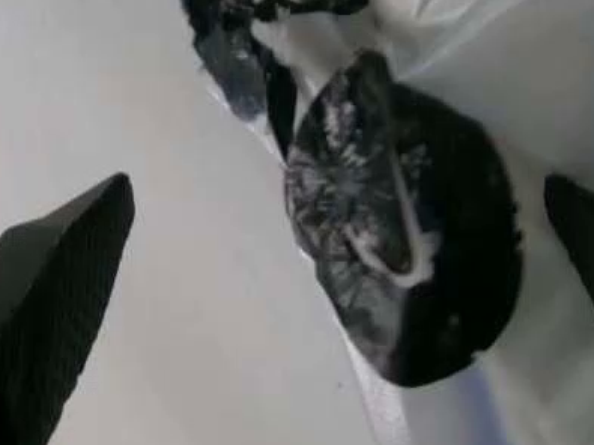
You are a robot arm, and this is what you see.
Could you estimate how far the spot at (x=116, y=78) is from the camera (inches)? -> 9.5 in.
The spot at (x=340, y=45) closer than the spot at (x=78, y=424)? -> Yes.
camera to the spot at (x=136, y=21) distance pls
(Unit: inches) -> 8.3 in.
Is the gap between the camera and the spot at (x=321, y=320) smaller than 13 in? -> Yes.
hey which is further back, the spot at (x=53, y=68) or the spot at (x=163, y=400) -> The spot at (x=163, y=400).
